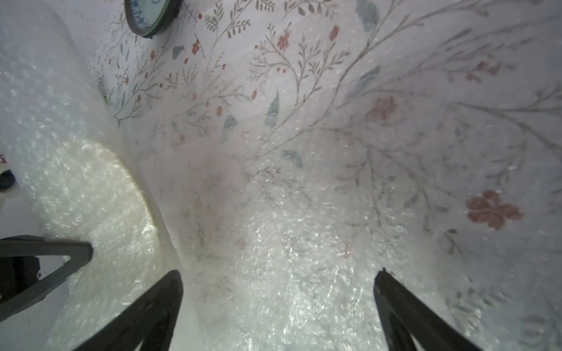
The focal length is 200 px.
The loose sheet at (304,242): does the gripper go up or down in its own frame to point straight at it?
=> down
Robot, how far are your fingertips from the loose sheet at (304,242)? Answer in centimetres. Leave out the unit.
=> 6.7
